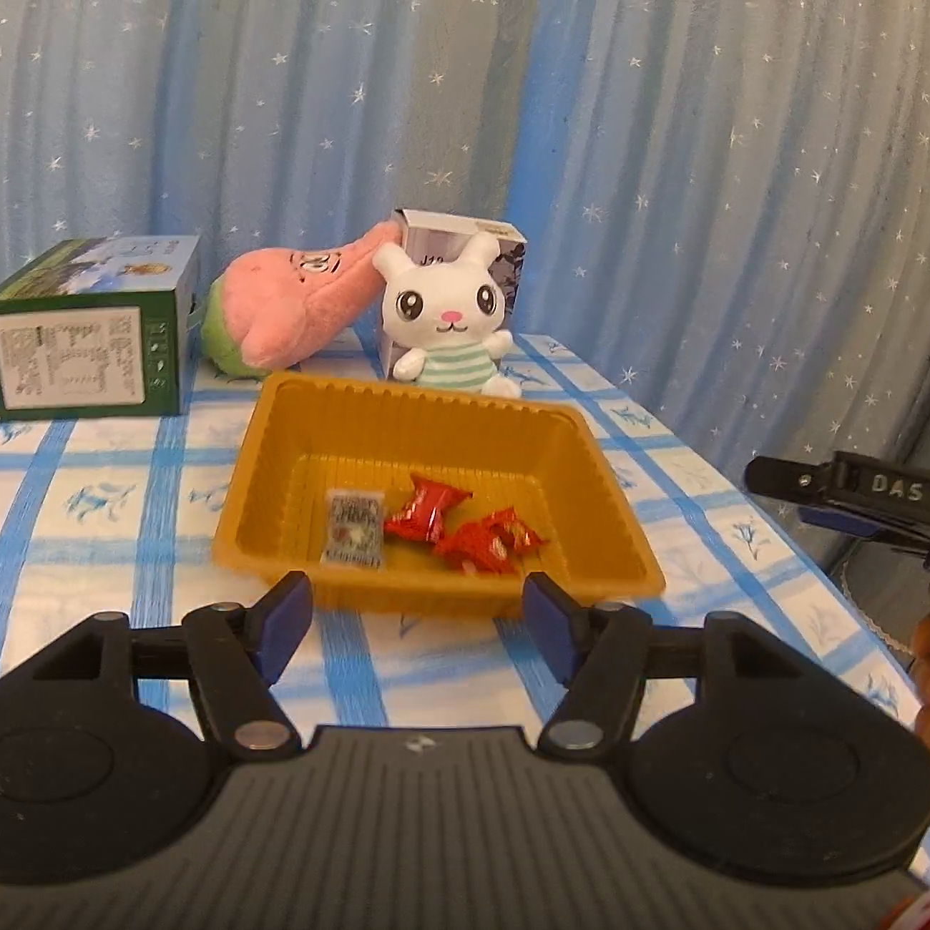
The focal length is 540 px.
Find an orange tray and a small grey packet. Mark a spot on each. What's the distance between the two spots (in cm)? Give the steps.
Orange tray: at (605, 501), depth ≈ 37.9 cm
Small grey packet: at (354, 529), depth ≈ 36.0 cm
Gap across the image ≈ 18.3 cm
Depth gap = 37.9 - 36.0 = 1.9 cm
Distance = sqrt(gap across the image^2 + depth gap^2) = sqrt(18.3^2 + 1.9^2) = 18.4 cm
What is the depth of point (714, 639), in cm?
8.0
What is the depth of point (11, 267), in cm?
70.2
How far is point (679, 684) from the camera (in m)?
0.31
